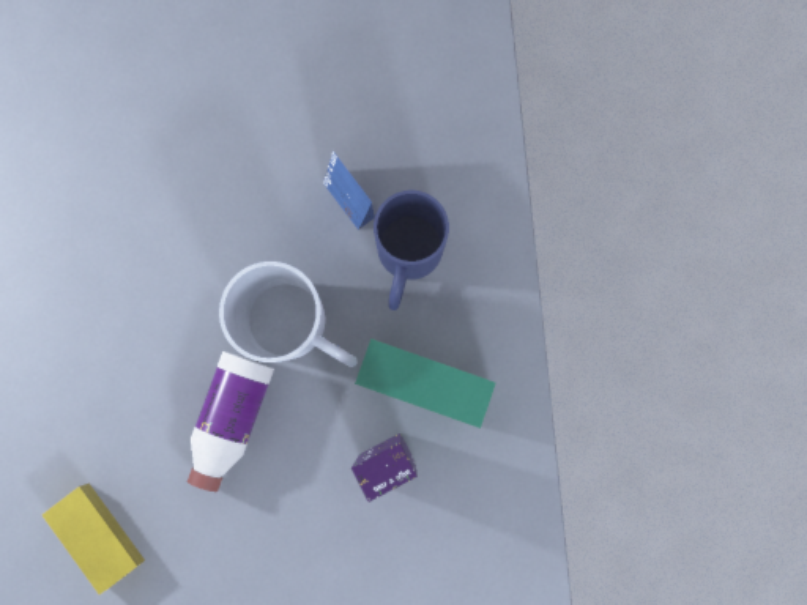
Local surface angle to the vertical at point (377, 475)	90 deg
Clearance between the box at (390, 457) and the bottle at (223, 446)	10 centimeters
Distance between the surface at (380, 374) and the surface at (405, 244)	14 centimeters
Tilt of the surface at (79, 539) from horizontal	0 deg
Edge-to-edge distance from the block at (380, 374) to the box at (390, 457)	3 centimeters
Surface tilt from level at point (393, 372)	0 deg
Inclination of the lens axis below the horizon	85 deg
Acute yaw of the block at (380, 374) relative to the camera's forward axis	71 deg
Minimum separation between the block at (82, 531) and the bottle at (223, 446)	8 centimeters
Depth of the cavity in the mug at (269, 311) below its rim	10 centimeters
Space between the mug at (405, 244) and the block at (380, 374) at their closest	3 centimeters
